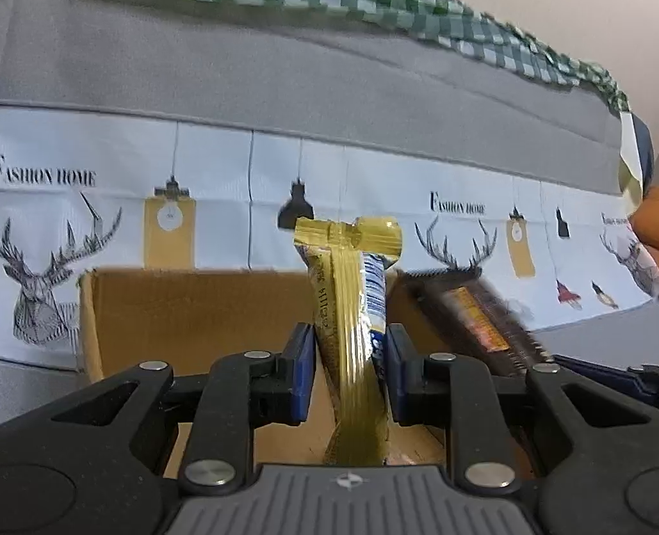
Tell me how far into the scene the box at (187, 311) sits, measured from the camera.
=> 35 centimeters
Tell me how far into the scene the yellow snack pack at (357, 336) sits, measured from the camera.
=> 14 centimeters
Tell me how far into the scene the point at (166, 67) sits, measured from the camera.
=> 49 centimeters
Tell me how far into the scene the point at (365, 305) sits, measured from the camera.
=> 15 centimeters
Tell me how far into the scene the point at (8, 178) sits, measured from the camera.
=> 42 centimeters
